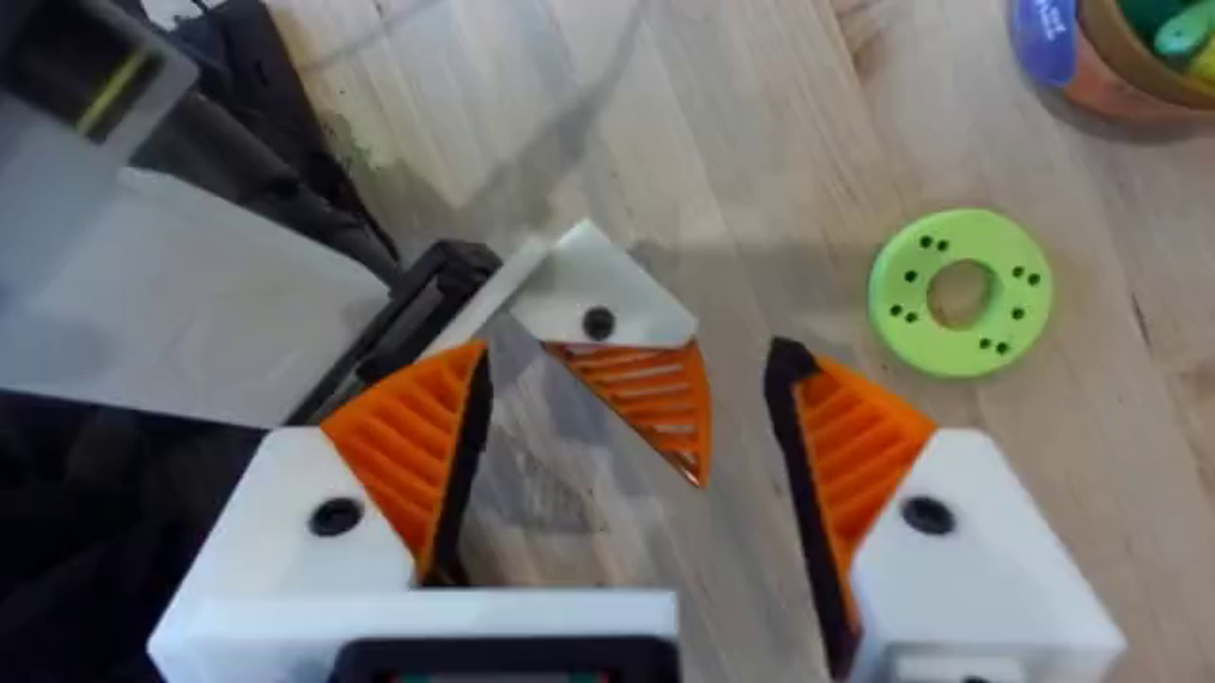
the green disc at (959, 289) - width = 85 mm
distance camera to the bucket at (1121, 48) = 271 mm
